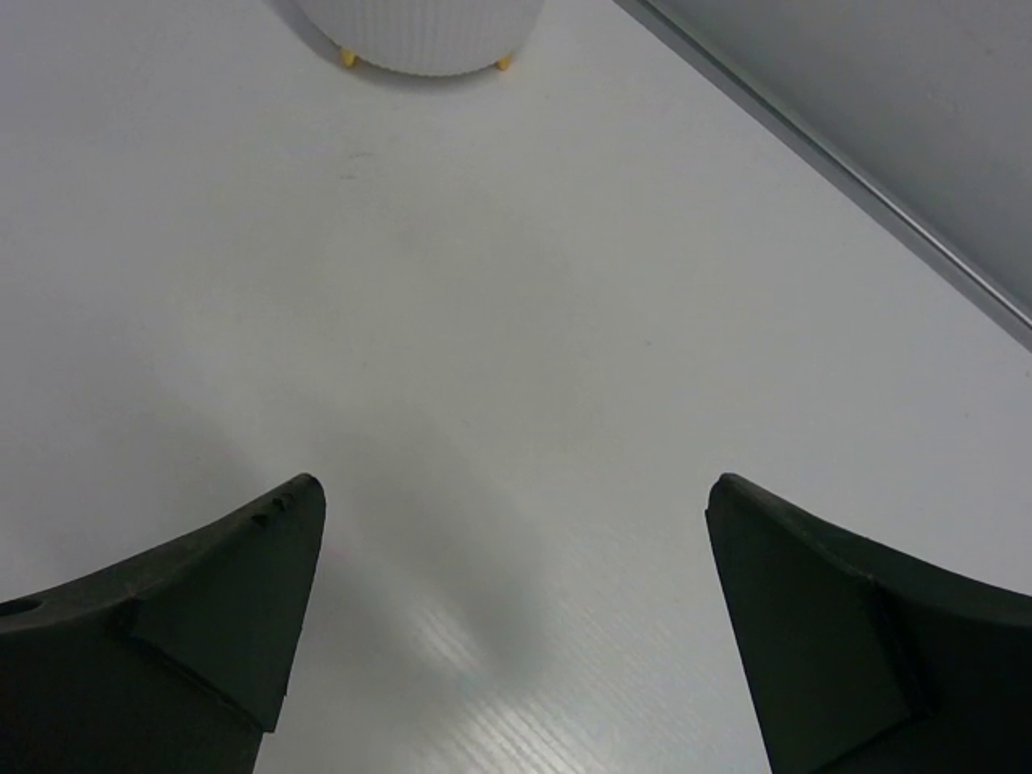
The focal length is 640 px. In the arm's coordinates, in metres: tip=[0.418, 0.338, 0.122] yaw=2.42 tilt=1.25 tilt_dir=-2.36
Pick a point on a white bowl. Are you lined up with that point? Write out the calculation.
White bowl: pixel (407, 36)
Where the gripper would land if it went straight down: (453, 565)
Gap right in the image ~ -0.038 m
Gap up in the image ~ 0.252 m
Image right, in the arm's axes = (cos(yaw), sin(yaw)) = (cos(2.42), sin(2.42)) = (-0.751, 0.661)
Image up, in the arm's axes = (-sin(yaw), cos(yaw)) = (-0.661, -0.751)
Move = gap right * image right + gap up * image up = -0.038 * (-0.751, 0.661) + 0.252 * (-0.661, -0.751) = (-0.138, -0.214) m
New position = tip + move = (0.418, 0.338) + (-0.138, -0.214) = (0.280, 0.124) m
Length of the move = sqrt((-0.138)**2 + (-0.214)**2) = 0.255 m
Lined up (within 0.02 m)? 0.255 >= 0.02, so no
